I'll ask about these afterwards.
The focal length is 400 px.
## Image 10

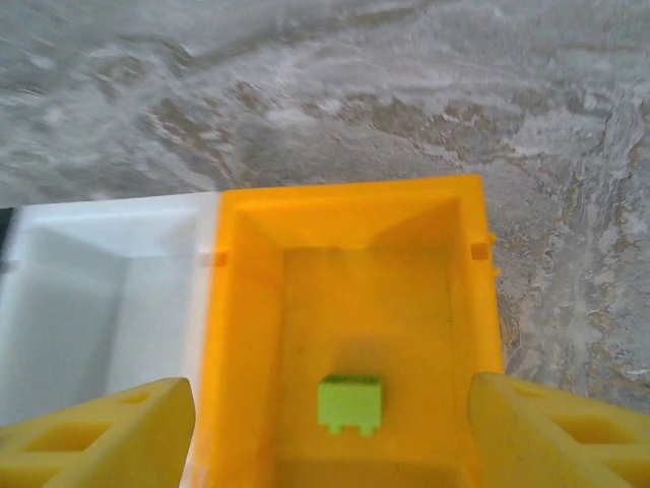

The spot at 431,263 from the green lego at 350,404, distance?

9.2 cm

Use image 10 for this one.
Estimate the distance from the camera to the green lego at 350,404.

19.1 cm

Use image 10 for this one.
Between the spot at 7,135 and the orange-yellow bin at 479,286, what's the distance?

41.1 cm

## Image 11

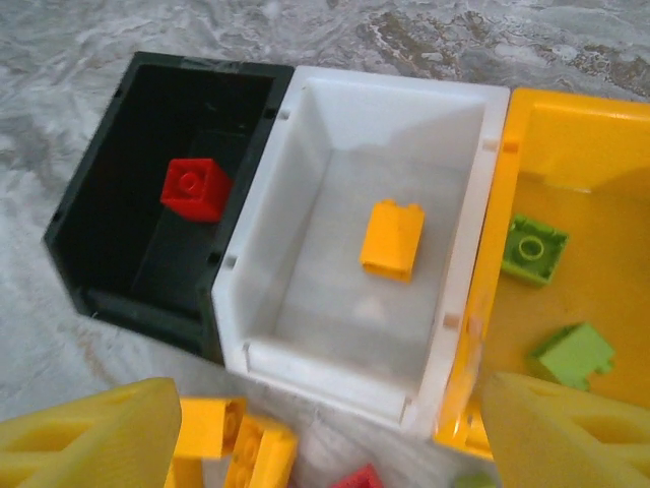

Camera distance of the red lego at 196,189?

27.1 cm

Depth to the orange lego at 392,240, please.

23.5 cm

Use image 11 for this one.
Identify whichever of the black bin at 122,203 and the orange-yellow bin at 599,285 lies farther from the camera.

The black bin

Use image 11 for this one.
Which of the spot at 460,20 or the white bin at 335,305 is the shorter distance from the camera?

The white bin at 335,305

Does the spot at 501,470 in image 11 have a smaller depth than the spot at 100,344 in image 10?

Yes

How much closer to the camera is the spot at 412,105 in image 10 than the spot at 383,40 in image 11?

5.2 cm

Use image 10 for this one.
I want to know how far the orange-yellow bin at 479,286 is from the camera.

15.5 cm

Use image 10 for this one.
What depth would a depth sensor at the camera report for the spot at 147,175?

30.3 cm

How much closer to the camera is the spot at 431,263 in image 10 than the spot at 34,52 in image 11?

18.4 cm

